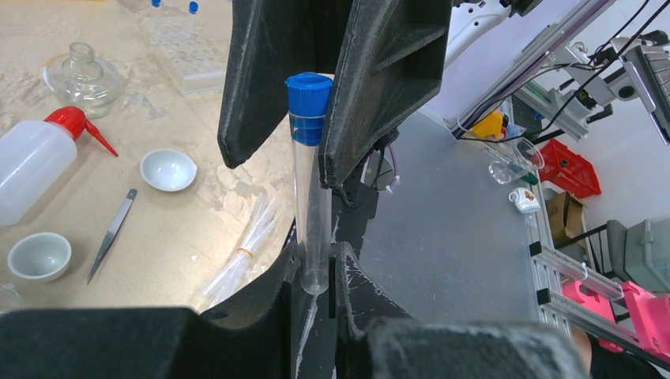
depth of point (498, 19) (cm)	43.3
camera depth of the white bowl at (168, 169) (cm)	44.1
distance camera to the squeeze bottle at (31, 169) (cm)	33.6
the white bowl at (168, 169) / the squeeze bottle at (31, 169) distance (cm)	13.5
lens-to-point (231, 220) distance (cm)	46.2
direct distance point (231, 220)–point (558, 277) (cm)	70.2
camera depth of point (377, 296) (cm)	8.6
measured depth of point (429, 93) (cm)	13.9
